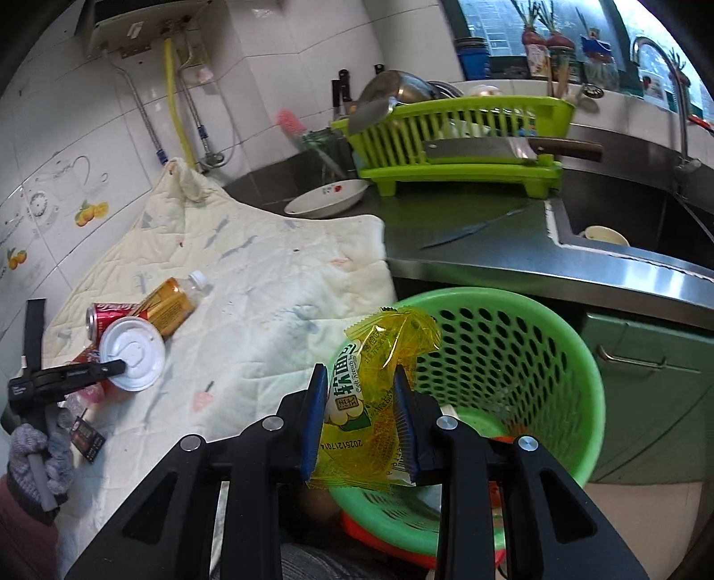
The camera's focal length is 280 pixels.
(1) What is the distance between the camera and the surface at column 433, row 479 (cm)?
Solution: approximately 6.1 cm
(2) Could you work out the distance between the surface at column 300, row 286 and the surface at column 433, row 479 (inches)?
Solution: approximately 11.6 in
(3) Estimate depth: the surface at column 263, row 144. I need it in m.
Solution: approximately 0.683 m
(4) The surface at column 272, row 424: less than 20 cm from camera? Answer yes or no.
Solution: yes
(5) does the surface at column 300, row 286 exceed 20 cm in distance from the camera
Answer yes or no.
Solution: yes
